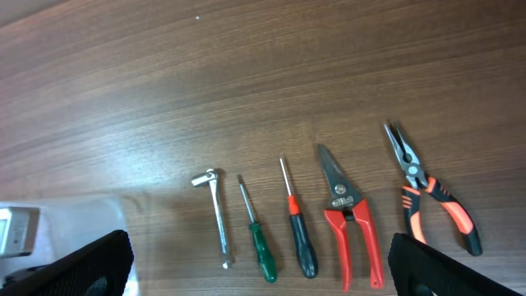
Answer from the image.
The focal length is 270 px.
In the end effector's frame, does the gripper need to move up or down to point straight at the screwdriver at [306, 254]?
Down.
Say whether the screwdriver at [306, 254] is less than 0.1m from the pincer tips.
No.
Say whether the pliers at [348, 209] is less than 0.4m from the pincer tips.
Yes.
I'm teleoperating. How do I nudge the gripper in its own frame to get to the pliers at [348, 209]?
Right: 0.101m; down: 0.124m; forward: 0.182m.
